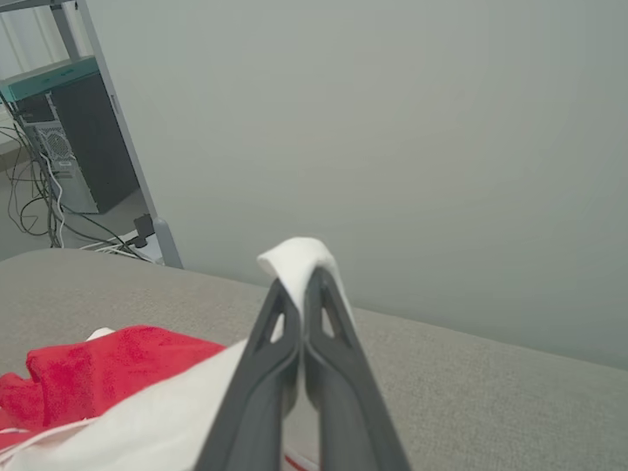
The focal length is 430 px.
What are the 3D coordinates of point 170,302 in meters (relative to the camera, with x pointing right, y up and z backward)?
(-0.149, -0.070, -0.449)

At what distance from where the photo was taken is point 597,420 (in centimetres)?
29.9

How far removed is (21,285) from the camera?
20.03 inches

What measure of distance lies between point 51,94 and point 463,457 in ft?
3.88

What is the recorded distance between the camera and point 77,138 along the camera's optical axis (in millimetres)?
1148

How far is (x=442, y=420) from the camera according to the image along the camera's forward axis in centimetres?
30.7

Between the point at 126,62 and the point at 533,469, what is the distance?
0.74 meters

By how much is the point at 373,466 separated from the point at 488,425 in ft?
0.92

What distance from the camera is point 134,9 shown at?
616 mm

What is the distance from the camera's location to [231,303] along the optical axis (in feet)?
1.45

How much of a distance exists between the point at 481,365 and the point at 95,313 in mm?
370

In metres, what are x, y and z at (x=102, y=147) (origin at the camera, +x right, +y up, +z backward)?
(-0.620, 0.257, -1.227)

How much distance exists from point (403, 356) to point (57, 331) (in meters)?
0.33

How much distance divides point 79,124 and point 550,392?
122.6cm

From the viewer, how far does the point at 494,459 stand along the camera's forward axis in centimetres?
27.9

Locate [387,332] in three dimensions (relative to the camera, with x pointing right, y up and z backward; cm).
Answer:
(6.4, -8.5, -39.0)

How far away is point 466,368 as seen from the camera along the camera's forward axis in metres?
0.35

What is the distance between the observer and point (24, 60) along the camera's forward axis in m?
1.53
